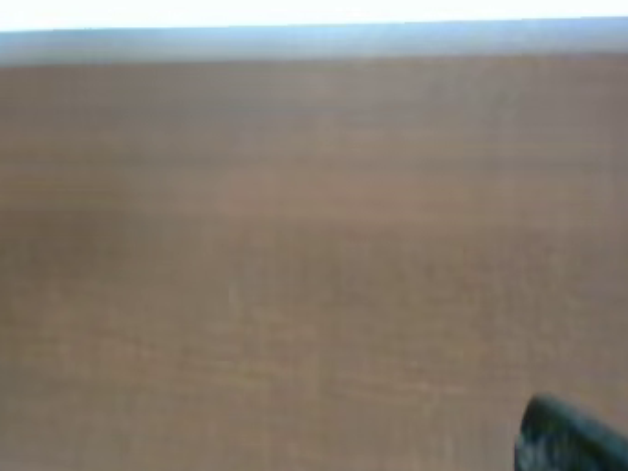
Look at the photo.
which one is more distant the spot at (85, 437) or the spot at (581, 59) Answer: spot at (581, 59)
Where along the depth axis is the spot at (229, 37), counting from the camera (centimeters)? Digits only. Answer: 42.6
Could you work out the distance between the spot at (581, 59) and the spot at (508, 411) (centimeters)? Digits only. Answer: 22.7
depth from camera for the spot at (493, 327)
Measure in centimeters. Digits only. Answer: 34.1
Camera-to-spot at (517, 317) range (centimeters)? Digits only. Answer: 34.3
